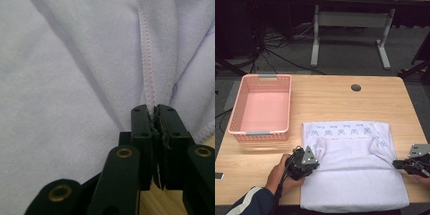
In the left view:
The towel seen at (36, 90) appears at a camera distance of 5.6 inches.
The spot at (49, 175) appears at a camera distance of 3.9 inches.
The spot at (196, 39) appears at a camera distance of 4.5 inches.
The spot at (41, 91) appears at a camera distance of 5.6 inches.
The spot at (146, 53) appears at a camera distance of 4.6 inches.
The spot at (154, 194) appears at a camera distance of 4.5 inches.
